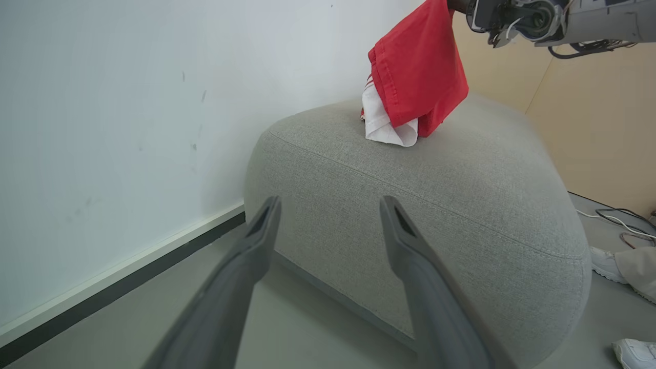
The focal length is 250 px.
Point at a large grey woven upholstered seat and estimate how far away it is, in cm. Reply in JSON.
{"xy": [436, 195], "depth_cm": 32.9}
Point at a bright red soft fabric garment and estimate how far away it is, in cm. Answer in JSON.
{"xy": [420, 66], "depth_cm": 33.9}
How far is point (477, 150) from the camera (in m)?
0.415
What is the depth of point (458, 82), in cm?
35.1
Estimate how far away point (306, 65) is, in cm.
64.2
